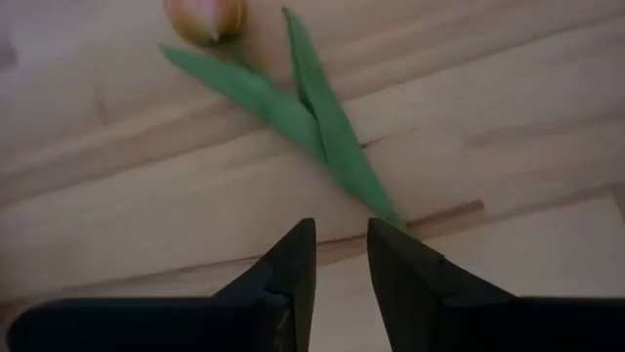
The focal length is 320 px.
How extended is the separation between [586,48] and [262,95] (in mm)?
149

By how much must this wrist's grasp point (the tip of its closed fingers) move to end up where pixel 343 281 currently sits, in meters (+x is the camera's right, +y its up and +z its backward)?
(0.004, -0.030, -0.043)

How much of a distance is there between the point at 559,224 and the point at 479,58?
8.4 centimetres

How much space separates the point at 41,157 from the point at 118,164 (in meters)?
0.05

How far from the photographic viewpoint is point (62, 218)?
0.560 feet

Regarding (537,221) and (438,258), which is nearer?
(438,258)

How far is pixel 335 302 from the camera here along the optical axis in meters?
0.15

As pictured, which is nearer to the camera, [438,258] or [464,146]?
[438,258]

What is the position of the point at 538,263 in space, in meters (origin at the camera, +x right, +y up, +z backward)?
(0.102, -0.039, -0.143)

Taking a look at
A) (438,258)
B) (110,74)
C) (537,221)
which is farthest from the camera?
(110,74)

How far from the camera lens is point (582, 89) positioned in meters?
0.14

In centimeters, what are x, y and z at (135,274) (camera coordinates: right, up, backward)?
(-9.5, -5.0, -16.5)

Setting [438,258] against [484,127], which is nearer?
[438,258]

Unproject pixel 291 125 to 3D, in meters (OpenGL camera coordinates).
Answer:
(-0.011, 0.025, -0.152)

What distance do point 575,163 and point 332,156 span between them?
110 millimetres

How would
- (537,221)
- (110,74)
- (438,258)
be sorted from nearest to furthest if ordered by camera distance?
(438,258), (537,221), (110,74)

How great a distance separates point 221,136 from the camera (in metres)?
0.16

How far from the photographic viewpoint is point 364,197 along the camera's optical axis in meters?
0.15

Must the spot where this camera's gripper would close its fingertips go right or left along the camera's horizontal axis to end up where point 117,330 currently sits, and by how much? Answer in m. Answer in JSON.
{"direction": "left", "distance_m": 0.032}

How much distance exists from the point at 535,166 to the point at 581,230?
0.113 feet

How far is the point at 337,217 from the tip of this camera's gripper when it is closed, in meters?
0.04

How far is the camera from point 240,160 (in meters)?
0.16

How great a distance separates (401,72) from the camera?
5.91 inches

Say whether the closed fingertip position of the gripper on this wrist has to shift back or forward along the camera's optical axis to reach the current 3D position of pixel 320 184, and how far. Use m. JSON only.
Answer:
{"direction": "forward", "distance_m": 0.045}

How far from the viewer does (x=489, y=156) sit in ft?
0.48

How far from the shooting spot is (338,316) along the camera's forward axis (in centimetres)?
15.3

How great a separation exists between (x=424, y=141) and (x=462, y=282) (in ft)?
0.32
